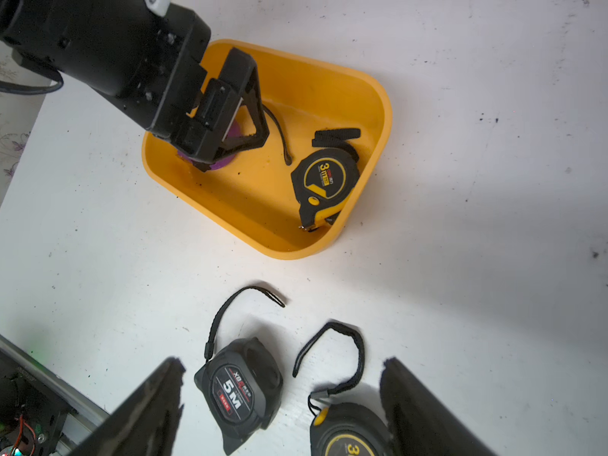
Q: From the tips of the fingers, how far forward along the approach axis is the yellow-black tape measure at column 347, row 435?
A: About 40 mm.
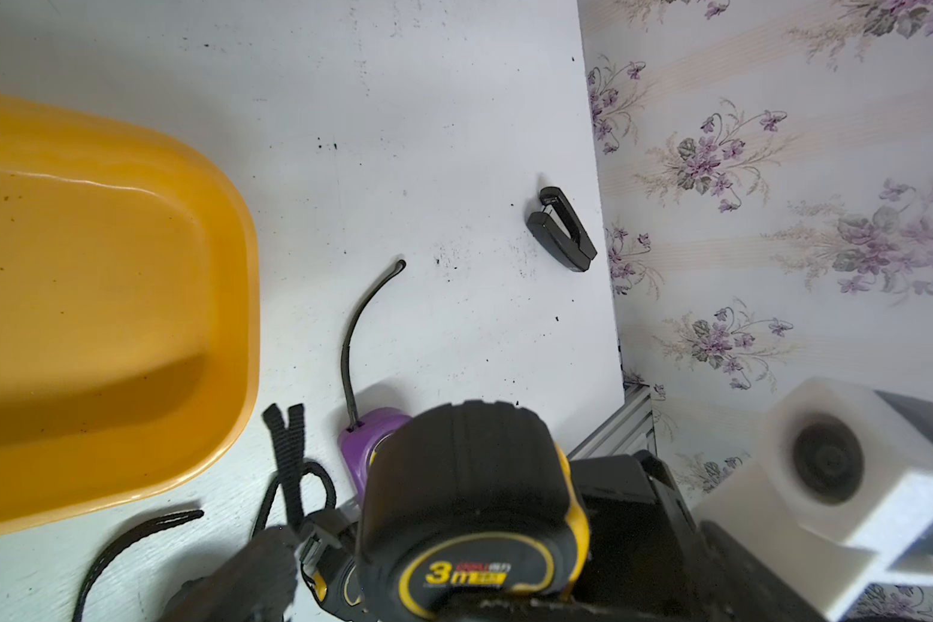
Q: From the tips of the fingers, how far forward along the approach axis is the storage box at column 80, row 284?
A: About 140 mm.
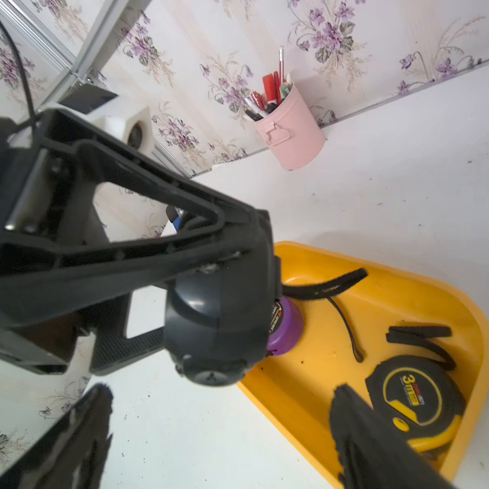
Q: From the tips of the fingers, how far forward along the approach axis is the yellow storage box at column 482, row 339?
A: About 77 mm.
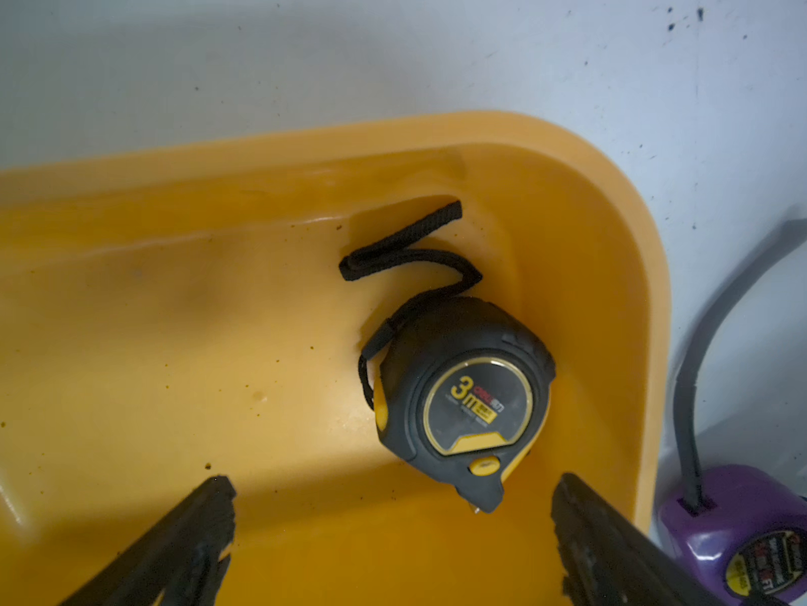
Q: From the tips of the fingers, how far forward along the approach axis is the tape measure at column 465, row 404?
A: About 26 mm.
